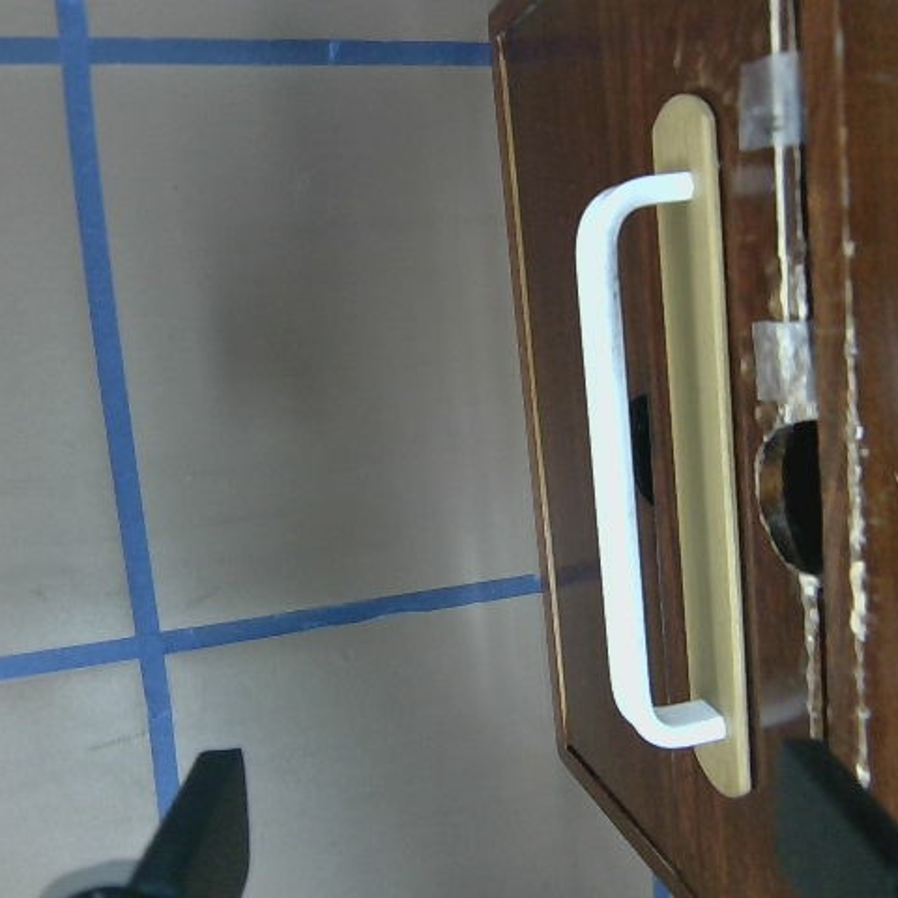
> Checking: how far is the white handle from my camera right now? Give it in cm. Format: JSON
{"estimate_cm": 25.9}
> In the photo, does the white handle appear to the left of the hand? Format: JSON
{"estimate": false}
